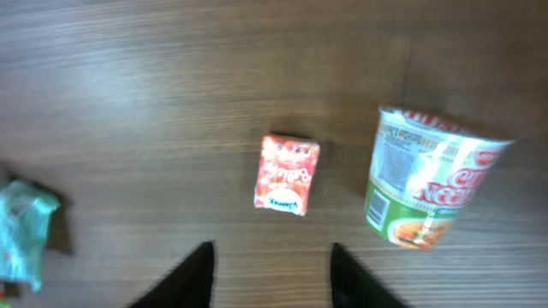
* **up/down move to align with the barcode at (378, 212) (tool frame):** Down 7.7 cm
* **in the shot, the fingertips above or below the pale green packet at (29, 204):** Below
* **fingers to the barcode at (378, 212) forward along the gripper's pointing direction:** 12.8 cm
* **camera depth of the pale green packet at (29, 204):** 29.6 cm
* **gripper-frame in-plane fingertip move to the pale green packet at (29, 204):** Left 26.2 cm, then down 10.2 cm
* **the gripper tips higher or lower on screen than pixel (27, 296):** Higher
